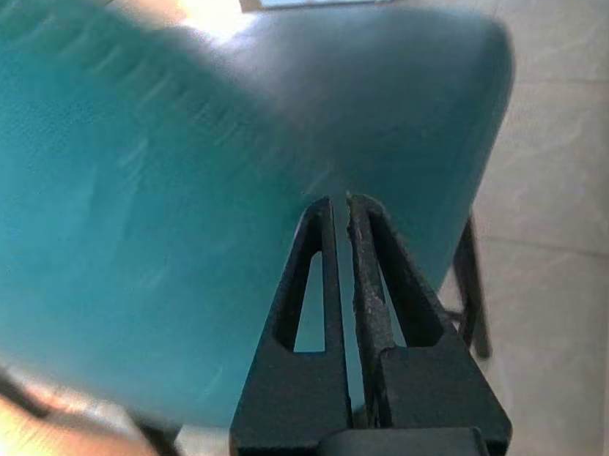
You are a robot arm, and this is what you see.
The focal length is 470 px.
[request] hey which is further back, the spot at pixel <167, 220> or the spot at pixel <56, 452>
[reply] The spot at pixel <56, 452>
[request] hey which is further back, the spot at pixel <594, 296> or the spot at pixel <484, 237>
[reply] The spot at pixel <484, 237>
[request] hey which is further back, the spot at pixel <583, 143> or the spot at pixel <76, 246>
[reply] The spot at pixel <583, 143>
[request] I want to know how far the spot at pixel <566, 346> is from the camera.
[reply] 77.9 cm
